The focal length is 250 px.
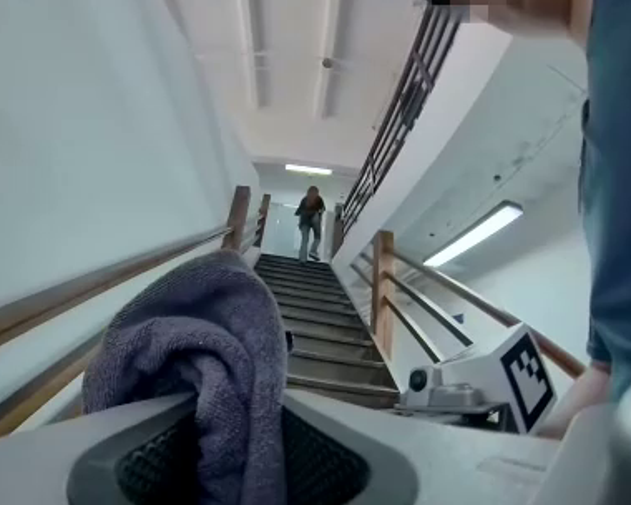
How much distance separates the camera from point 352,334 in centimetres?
213.9

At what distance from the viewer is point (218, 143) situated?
1591mm

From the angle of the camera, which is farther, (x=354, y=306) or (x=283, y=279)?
(x=283, y=279)

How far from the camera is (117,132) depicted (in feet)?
1.86

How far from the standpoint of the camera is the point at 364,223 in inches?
111.45

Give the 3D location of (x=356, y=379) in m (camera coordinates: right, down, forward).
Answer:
(0.297, 0.827, 1.580)

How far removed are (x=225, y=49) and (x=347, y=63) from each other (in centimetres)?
240.7

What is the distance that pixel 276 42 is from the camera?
4061 mm

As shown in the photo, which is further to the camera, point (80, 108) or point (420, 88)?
point (420, 88)

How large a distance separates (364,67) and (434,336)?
4.84 meters

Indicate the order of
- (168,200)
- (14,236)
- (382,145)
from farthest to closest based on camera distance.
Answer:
(382,145), (168,200), (14,236)

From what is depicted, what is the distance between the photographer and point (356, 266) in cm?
307.6

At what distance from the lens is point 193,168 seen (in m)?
1.24

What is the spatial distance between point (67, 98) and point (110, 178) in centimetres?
27.0

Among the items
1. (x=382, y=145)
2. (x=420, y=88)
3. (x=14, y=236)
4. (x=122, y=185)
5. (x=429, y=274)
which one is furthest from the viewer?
(x=382, y=145)

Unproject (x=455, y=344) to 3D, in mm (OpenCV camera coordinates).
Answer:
(1649, 1011, 2752)

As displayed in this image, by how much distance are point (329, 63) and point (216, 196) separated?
3.94m

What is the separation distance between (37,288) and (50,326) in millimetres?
110

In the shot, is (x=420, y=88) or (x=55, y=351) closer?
(x=55, y=351)

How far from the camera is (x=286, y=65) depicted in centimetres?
453.9

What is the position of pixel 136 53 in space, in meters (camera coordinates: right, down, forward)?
(-0.525, -0.672, 0.564)

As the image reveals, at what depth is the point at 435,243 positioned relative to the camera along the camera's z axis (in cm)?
299.7

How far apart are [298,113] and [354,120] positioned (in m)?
1.32
